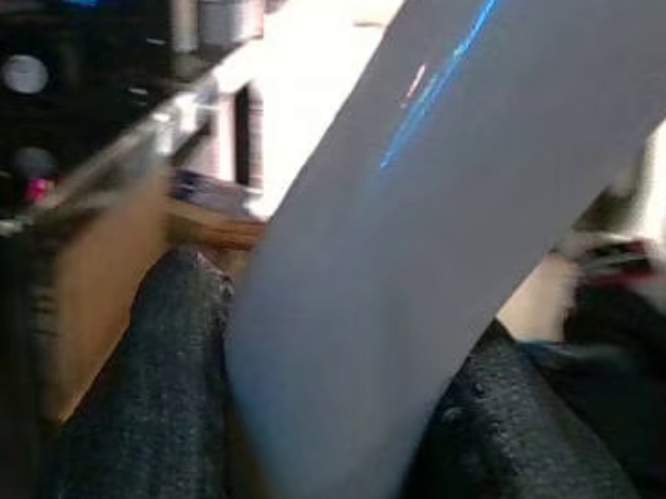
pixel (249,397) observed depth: 0.069 metres
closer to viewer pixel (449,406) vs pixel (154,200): pixel (449,406)
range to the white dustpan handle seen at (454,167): 0.064 metres
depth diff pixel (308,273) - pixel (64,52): -0.931 metres
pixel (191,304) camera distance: 0.073 metres
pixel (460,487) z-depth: 0.065 metres
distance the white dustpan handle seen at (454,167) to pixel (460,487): 0.027 metres
